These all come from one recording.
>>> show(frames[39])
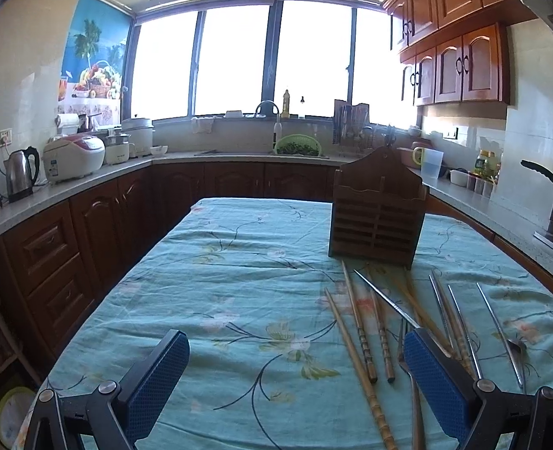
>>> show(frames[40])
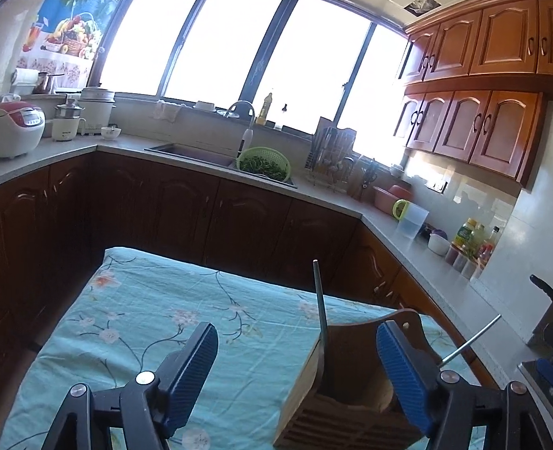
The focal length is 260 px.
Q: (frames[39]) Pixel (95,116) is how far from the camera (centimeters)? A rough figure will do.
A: 150 cm.
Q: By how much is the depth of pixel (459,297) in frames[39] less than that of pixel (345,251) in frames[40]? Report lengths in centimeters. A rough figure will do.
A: 103 cm.
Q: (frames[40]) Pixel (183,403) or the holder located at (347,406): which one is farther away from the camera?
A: The holder located at (347,406).
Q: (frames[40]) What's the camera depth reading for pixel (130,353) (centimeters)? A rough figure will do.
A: 26 cm.
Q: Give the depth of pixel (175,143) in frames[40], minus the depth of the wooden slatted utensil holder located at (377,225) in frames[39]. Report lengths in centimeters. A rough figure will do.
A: 119 cm.
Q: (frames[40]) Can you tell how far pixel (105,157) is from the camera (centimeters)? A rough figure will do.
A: 106 cm.
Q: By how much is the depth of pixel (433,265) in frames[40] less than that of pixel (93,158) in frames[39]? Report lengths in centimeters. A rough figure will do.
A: 14 cm.
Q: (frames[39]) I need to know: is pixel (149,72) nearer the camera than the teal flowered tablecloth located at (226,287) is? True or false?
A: False.
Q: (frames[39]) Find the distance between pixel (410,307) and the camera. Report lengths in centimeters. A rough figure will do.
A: 28 cm.
